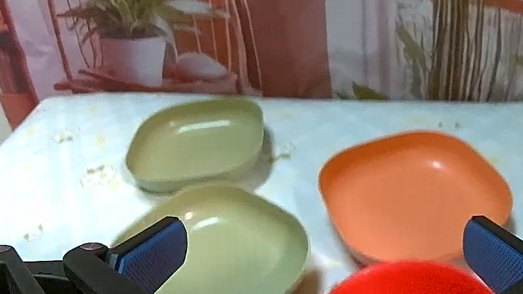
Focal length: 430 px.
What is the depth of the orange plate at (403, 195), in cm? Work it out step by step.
Actual span ~ 15.4 cm
Edge pixels: (323, 198), (510, 194)
Span in pixels = sqrt((510 - 323)**2 + (198 - 194)**2) = 187 px
Distance from the camera = focal length * actual span / span in pixels = 430 * 15.4 / 187 = 35.4 cm
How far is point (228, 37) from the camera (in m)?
0.607
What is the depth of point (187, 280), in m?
0.298
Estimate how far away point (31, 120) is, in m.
0.561
